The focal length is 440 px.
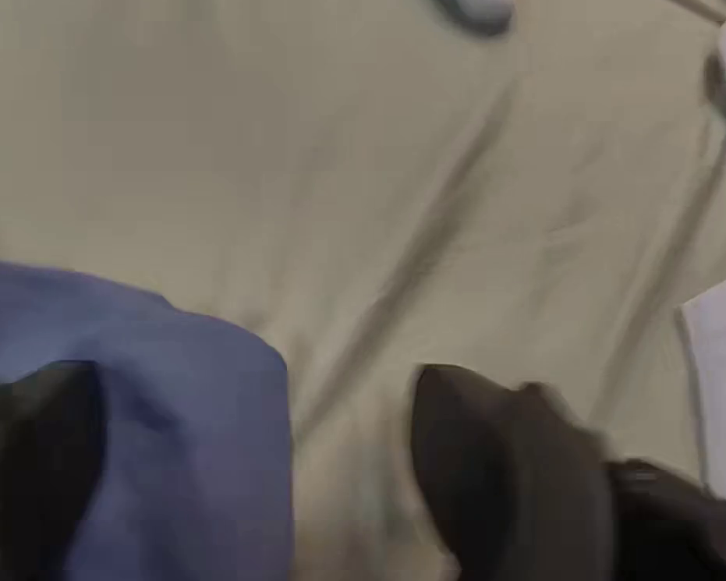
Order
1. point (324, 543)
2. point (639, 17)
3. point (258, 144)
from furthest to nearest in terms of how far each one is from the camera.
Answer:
point (639, 17)
point (258, 144)
point (324, 543)

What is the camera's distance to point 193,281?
13.8 centimetres

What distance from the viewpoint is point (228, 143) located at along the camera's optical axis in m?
0.150

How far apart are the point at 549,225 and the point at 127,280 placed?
5.81 inches

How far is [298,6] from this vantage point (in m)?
0.166

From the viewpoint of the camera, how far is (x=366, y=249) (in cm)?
14.4

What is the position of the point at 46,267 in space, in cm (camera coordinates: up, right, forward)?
(0.3, -11.5, 13.5)

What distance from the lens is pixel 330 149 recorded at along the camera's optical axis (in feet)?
0.497

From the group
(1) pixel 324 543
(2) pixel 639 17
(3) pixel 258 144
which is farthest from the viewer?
(2) pixel 639 17

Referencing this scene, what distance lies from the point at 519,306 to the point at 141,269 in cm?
12.6

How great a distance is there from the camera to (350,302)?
0.460 ft

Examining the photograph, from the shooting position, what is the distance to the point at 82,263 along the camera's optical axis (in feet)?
0.448

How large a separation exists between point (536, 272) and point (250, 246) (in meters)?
0.096

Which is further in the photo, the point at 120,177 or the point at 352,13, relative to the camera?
the point at 352,13

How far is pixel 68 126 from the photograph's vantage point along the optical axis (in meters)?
0.147

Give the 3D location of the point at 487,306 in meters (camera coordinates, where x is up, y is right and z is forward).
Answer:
(-0.006, 0.040, 0.142)

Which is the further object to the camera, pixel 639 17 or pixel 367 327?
pixel 639 17

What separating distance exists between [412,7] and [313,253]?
12.2cm

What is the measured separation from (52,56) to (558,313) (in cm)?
24.5

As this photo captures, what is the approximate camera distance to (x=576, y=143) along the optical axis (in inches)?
6.22

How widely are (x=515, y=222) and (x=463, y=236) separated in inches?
0.80

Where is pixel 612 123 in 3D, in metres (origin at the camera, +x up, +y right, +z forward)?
(0.061, 0.108, 0.161)

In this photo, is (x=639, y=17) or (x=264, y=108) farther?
(x=639, y=17)
